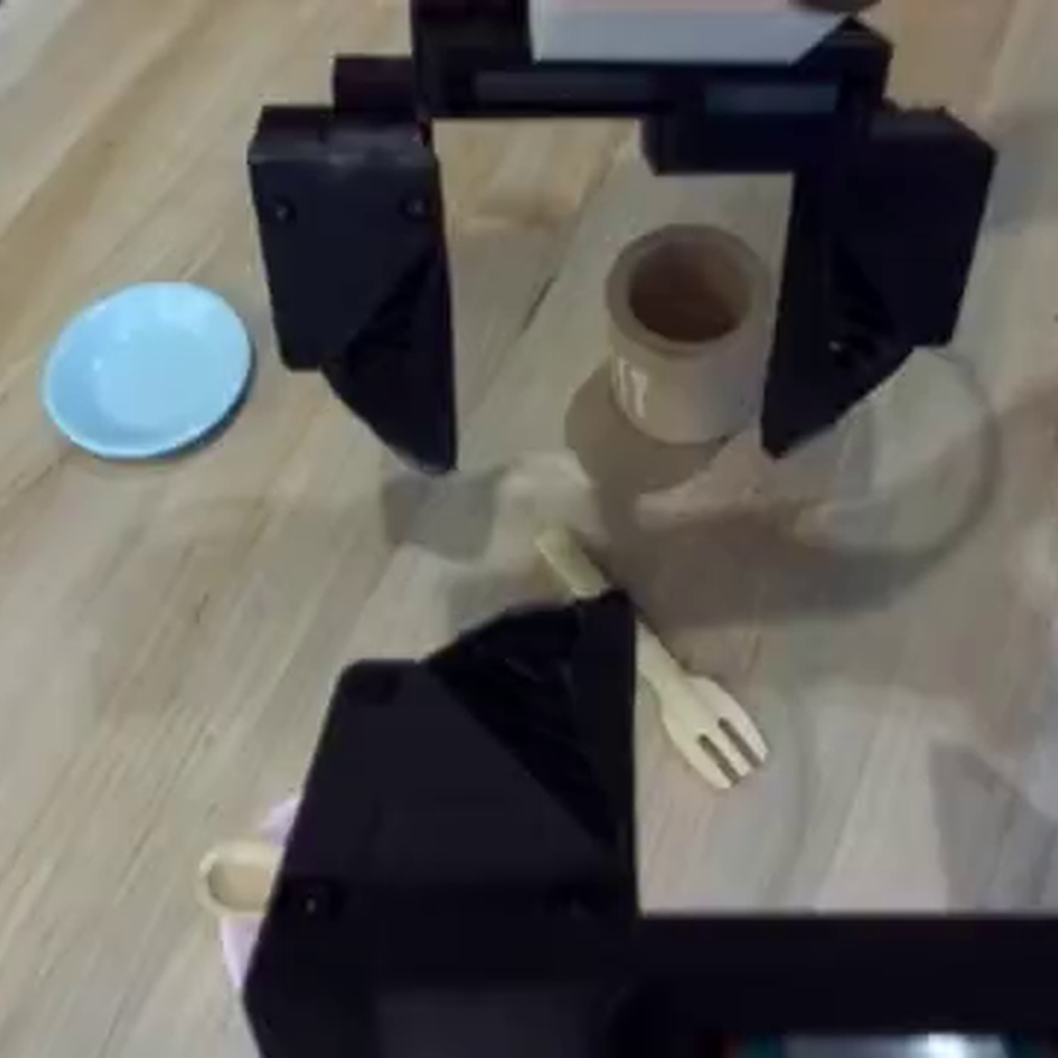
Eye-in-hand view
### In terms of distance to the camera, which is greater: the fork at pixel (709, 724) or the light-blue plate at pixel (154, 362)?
light-blue plate

